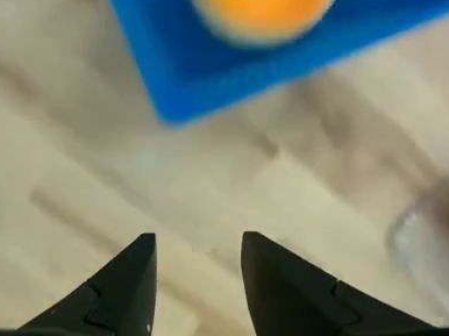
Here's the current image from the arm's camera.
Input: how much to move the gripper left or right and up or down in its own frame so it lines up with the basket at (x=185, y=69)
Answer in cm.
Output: Left by 0.2 centimetres / up by 4.4 centimetres.
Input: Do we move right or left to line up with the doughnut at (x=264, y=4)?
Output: Right.
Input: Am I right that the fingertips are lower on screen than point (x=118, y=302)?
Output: No.
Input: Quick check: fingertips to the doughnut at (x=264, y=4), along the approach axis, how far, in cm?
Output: About 11.8 centimetres.
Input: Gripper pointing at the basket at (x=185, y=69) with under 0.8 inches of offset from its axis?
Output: No.
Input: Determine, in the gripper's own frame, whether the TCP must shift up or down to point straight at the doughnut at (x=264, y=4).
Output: Up.
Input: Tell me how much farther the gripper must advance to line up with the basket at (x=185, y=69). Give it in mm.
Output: About 146 millimetres.
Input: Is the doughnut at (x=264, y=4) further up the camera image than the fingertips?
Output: Yes.
